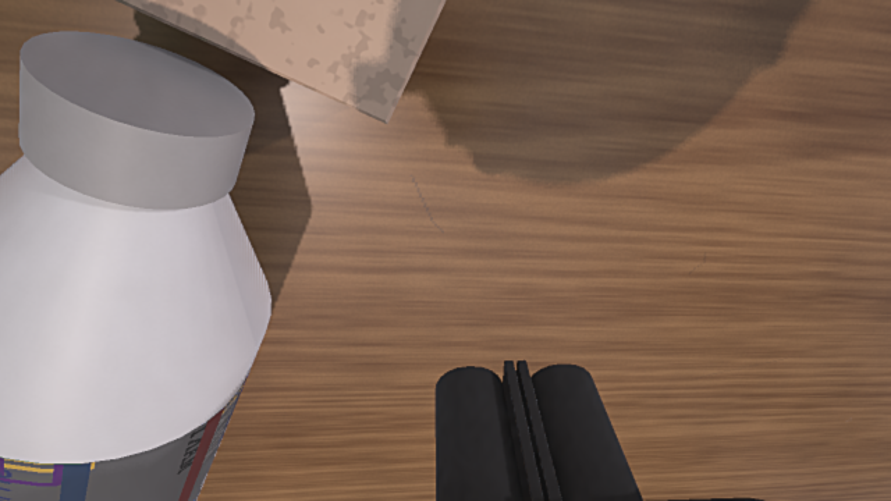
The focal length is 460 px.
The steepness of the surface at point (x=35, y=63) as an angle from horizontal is 90 deg.
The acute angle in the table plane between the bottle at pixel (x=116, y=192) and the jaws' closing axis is 62 deg.
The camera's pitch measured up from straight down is 37 deg.
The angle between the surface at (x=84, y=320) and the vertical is 59 deg.
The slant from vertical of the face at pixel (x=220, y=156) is 31 deg.
